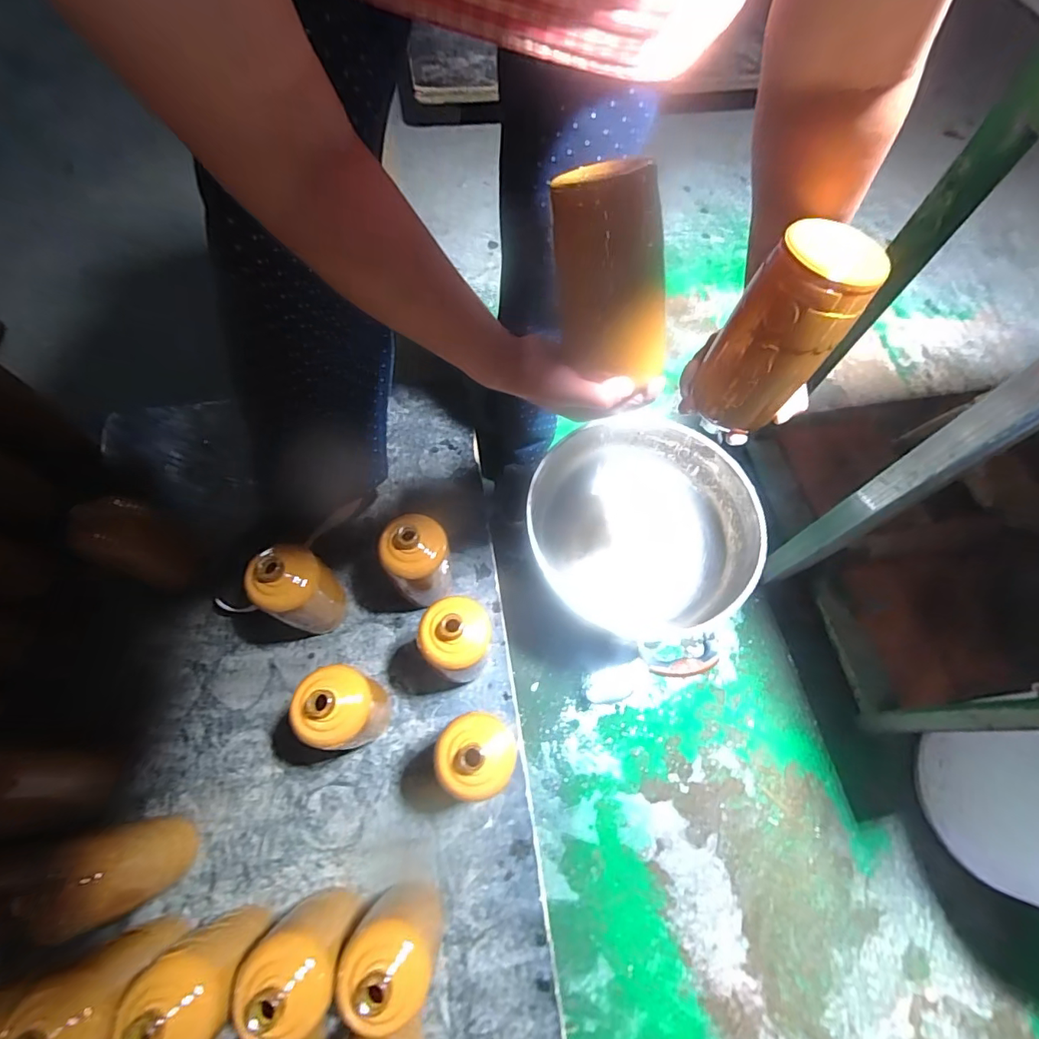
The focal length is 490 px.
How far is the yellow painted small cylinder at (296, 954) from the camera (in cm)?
48.3
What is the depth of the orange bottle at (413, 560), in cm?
65.1
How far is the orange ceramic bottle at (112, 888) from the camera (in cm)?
50.3
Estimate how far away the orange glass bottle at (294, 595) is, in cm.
62.8
